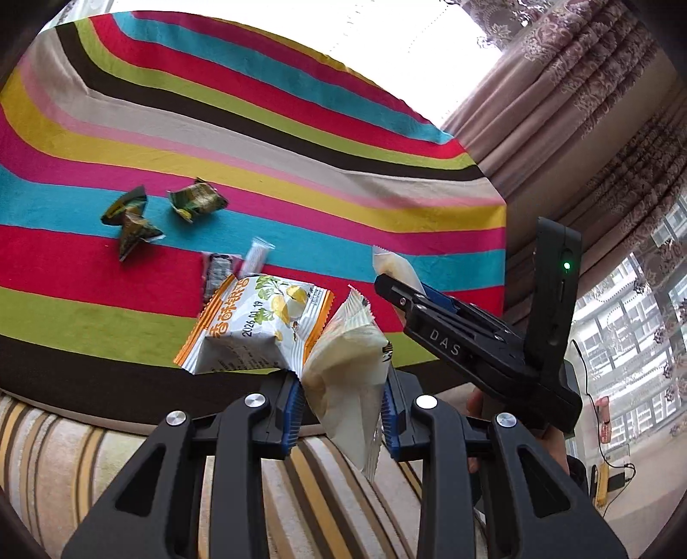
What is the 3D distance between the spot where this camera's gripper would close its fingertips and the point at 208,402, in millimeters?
118

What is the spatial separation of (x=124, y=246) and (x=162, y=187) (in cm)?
9.9

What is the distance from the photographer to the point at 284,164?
0.368 metres

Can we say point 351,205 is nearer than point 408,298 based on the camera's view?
No

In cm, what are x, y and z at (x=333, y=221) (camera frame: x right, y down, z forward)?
(-1.5, -9.0, 36.0)

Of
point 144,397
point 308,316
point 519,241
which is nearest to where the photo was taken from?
point 308,316

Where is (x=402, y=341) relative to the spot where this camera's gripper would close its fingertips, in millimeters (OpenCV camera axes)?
(71, 33, 182)

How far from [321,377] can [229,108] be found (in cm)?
44.3

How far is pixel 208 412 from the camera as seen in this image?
0.159 m

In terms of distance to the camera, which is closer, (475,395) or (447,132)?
(475,395)

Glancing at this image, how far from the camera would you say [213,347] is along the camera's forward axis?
0.101 m

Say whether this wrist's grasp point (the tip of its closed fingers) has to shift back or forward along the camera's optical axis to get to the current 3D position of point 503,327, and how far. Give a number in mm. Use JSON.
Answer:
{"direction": "forward", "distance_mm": 51}

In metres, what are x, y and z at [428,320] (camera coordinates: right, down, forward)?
(0.047, 0.019, 0.142)

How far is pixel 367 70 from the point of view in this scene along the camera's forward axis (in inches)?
17.95

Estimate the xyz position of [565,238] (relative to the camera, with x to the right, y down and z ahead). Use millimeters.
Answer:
(115, -25, 100)

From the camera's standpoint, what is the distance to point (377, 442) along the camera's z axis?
9.3cm

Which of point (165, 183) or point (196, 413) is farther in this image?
point (165, 183)

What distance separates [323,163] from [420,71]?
38.5cm

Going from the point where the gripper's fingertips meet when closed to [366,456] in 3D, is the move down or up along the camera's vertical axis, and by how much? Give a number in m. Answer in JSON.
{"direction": "down", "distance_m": 0.034}

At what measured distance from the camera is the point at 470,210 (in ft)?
1.444

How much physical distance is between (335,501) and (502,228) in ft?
1.610

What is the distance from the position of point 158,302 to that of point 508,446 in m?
0.236

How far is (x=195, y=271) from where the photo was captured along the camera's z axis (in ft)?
0.691

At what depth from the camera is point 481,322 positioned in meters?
0.185

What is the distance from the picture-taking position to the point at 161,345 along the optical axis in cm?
16.3

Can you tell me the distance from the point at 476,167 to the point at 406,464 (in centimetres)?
56.6

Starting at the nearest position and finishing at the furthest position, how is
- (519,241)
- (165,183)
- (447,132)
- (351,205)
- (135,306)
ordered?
(135,306), (165,183), (351,205), (447,132), (519,241)
